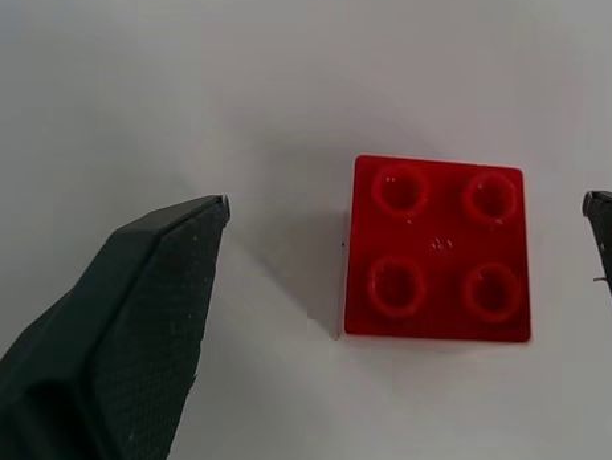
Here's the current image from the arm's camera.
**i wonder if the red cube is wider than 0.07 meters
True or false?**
False.

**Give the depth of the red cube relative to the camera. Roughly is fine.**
0.10 meters.

